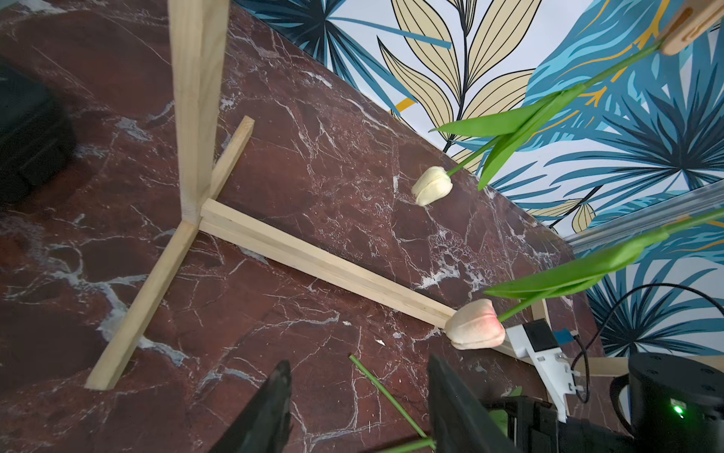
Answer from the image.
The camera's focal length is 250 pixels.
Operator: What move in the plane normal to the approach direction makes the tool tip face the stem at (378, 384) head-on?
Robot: To line the gripper up with the stem at (378, 384), it should move 1.9 cm right and 19.3 cm down.
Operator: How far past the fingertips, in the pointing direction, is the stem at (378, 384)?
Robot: The approach depth from the fingertips to the stem at (378, 384) is about 11.8 cm.
